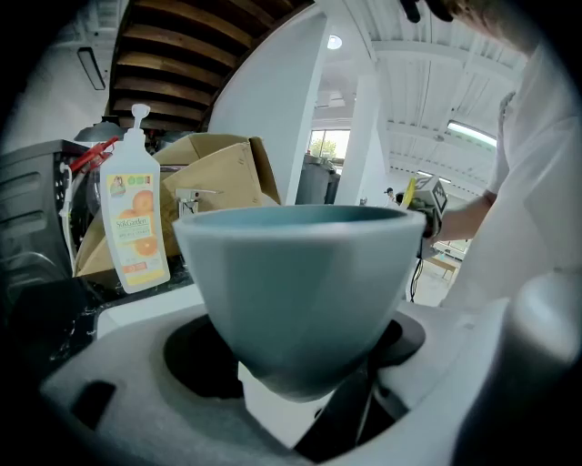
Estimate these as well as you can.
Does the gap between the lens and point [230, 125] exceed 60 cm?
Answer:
yes
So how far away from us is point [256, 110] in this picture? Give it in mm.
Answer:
925 mm
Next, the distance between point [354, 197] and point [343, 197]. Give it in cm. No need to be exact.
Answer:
13 cm
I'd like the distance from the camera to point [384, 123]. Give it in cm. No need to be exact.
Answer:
210 cm
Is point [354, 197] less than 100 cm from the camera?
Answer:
no
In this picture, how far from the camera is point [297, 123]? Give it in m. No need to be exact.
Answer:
0.74 m
